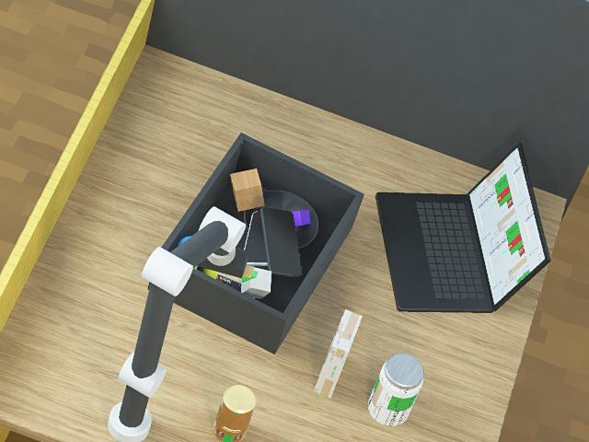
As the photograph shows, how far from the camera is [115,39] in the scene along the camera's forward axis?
582.6cm

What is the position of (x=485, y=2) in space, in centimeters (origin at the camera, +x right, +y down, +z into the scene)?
(40.2, -46.0, 446.5)

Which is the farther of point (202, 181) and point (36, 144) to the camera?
point (36, 144)

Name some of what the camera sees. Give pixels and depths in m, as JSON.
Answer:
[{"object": "can", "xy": [235, 413], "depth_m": 4.138}, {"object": "jar", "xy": [396, 389], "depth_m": 4.231}]

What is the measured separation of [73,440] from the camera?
415.7cm

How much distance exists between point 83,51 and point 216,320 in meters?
1.590

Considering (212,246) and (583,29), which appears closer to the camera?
(212,246)

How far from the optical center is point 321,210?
462.0 centimetres

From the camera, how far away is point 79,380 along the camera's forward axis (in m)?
4.247

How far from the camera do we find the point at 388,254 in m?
4.597

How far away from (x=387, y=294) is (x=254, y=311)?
0.363 metres

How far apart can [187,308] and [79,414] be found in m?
0.355

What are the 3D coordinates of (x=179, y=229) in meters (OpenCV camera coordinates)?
(-0.237, 0.018, 4.384)

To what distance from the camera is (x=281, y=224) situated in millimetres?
4461

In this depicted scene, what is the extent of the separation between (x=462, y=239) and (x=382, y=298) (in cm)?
25.6

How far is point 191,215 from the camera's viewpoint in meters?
4.417

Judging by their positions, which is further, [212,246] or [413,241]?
[413,241]

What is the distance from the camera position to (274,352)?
172.39 inches
